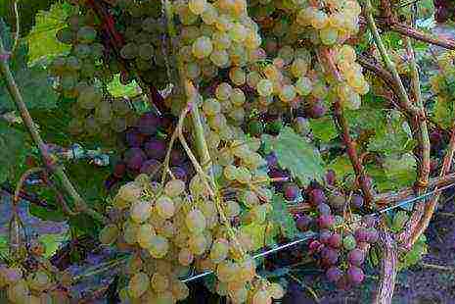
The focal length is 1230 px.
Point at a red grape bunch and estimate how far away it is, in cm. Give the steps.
Position in the image: (336, 230)
Opposite edges: (317, 185), (357, 285)
Size in the image = sqrt((357 - 317)**2 + (285 - 185)**2) = 108 px
True size ~ 16.0 cm
Distance = focal length * true size / size in the image = 1230 * 16.0 / 108 = 182.2 cm
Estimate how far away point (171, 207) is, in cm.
136.7
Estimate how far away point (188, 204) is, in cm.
137.6
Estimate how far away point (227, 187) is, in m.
1.463
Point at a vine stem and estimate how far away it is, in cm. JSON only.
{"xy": [409, 190], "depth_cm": 200.1}
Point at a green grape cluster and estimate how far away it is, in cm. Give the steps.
Position in the image: (89, 84)
Opposite edges: (69, 19), (108, 140)
Size in the image = sqrt((108 - 69)**2 + (140 - 19)**2) = 127 px
True size ~ 16.1 cm
Distance = focal length * true size / size in the image = 1230 * 16.1 / 127 = 155.9 cm
